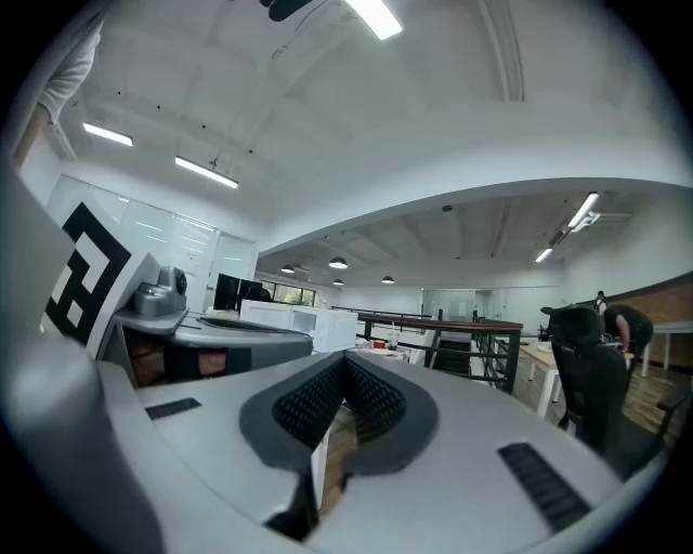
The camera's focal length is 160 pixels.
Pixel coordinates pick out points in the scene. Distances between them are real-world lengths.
1. Distance between pixel [476, 203] and pixel [426, 342] please
3.83 m.
2. Is pixel [426, 342] farther from the camera than pixel [476, 203]?
Yes.
3. I need to know: is pixel [413, 203] nearer the camera than pixel [208, 214] is?
Yes.
4. Pixel [362, 286] and pixel [208, 214]: distance?
5.03 m.
5. How far from pixel [293, 259] is pixel [413, 203]?
4.79 m.
6. Tell me the distance between the camera and pixel [362, 286].
5.85 m.
7. Given 10 m, is pixel [262, 273] nearer the camera than that?
Yes.
8. What depth does the camera see pixel [293, 259] at?
5.57 m.
